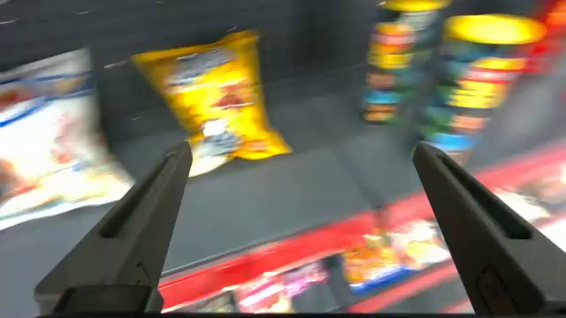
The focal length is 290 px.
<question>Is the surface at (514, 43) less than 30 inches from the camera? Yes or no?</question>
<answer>Yes.</answer>
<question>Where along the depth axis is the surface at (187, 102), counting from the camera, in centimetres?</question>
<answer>42.6 centimetres.</answer>
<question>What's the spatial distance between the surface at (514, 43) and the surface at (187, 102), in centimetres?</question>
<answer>41.4 centimetres.</answer>
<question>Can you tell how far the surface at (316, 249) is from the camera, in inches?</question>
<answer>15.5 inches.</answer>
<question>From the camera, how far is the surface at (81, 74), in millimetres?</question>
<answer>420 millimetres.</answer>
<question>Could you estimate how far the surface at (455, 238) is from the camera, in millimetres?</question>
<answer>95 millimetres.</answer>
